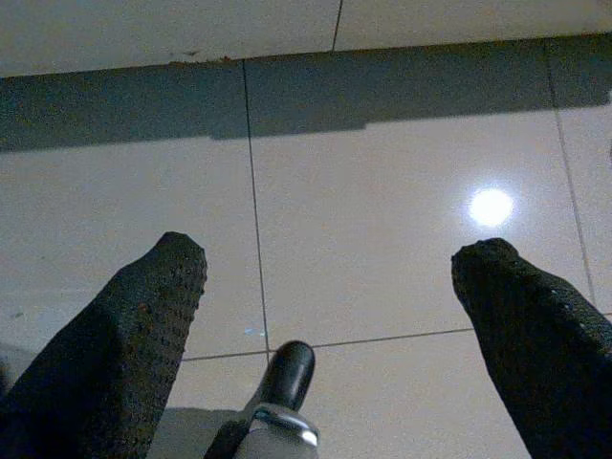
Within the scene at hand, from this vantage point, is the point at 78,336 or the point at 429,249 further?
the point at 429,249

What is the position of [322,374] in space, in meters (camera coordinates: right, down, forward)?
(0.025, 0.235, 0.604)

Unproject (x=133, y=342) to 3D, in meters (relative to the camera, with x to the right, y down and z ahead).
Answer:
(-0.029, 0.020, 0.064)

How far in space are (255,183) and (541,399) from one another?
1.989 ft

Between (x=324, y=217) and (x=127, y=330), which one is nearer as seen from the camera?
(x=127, y=330)

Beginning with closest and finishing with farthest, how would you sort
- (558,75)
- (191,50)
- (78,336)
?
(78,336) < (191,50) < (558,75)

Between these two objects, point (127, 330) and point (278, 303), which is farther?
point (278, 303)

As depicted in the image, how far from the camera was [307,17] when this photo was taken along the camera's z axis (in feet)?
1.74

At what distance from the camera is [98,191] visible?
0.64m

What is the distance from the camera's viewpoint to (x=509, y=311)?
0.257 ft

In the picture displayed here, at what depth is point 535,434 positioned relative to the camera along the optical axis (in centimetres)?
7.2

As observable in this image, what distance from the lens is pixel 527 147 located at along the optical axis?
2.288 feet

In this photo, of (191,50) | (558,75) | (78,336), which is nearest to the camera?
(78,336)

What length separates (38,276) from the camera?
0.61 meters

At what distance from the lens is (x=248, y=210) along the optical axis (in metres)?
0.64

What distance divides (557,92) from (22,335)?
1007 mm

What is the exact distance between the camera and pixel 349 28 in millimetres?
561

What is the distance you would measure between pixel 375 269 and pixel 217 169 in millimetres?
314

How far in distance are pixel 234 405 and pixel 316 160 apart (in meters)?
0.42

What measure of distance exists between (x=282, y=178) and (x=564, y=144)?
52.1cm

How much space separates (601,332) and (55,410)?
0.08 m

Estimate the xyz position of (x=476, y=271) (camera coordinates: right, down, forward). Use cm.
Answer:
(4.0, 1.1, 9.1)

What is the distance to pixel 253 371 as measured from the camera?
59.9 cm
